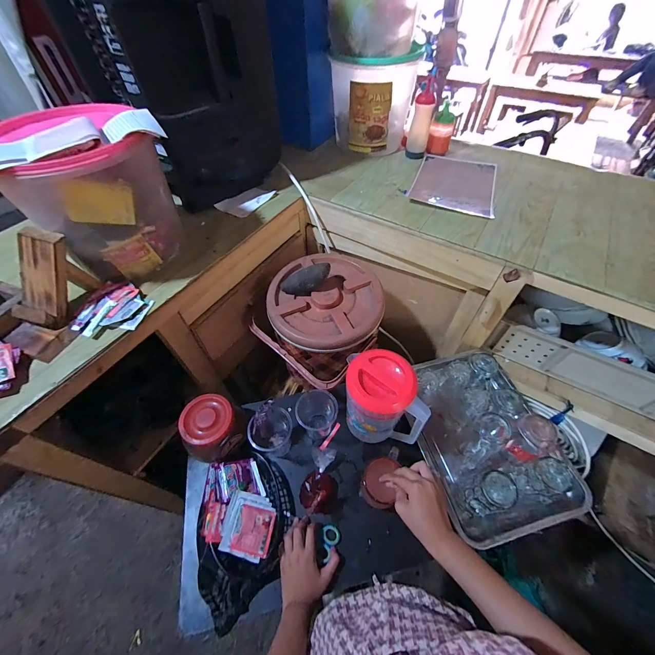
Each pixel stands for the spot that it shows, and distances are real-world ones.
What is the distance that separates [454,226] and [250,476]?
718mm

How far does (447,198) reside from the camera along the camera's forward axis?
2.494 feet

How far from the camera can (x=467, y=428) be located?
64.8 centimetres

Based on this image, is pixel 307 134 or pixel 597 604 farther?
pixel 597 604

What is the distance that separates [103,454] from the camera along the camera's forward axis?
2.084 feet

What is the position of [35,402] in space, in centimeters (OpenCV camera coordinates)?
(-45.1, 11.5, 45.3)

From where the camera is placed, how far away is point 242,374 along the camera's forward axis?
0.957 m

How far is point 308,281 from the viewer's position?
65.8 cm

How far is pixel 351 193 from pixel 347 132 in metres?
0.281

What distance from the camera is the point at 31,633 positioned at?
91.6 centimetres

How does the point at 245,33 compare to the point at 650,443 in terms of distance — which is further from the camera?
the point at 650,443

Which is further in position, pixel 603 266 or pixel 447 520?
pixel 603 266

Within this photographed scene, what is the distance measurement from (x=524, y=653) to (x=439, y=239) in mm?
637

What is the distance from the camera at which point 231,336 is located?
773mm

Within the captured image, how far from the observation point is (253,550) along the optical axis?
524 millimetres

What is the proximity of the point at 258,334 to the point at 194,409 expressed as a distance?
223 mm

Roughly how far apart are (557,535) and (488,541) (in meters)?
0.895

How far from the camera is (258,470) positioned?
2.076ft

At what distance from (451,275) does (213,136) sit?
62.1cm

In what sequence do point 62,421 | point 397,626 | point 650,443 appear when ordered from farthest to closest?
point 650,443 → point 62,421 → point 397,626

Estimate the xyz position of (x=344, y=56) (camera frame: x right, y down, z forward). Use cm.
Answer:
(4.2, -67.7, 73.4)

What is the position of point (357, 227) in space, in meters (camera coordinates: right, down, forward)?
(0.077, -0.258, 0.754)

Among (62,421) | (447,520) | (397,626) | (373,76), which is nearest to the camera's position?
(397,626)
